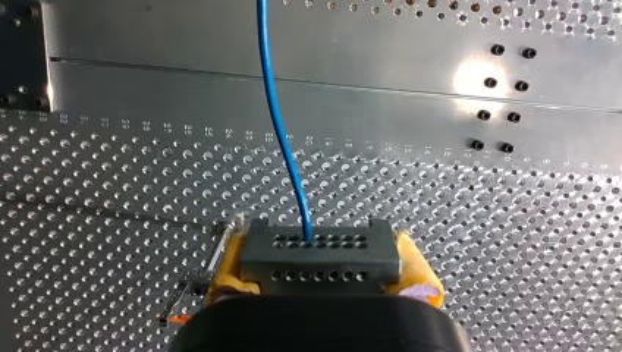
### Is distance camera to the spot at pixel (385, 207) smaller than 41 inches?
Yep.

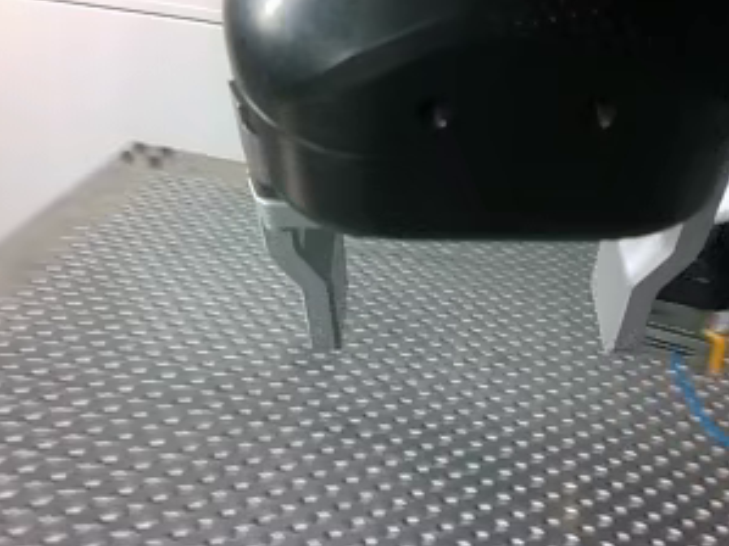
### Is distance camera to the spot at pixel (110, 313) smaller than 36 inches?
Yep.

